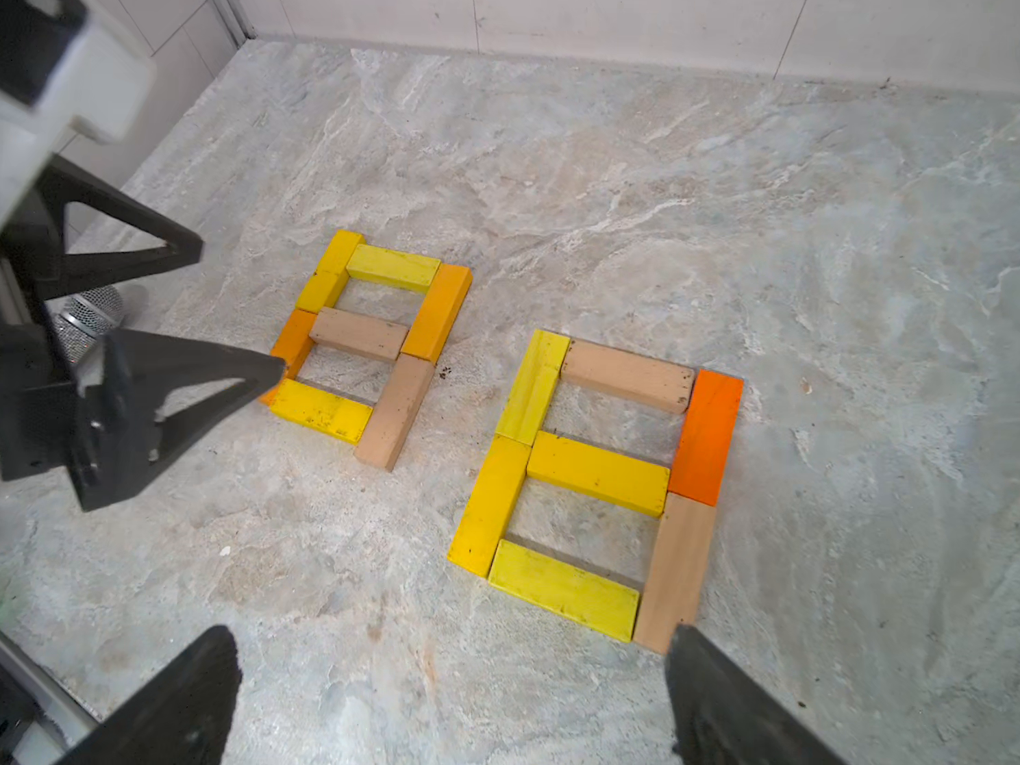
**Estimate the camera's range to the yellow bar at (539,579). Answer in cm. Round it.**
30 centimeters

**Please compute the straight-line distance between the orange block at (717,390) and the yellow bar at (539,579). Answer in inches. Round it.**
7 inches

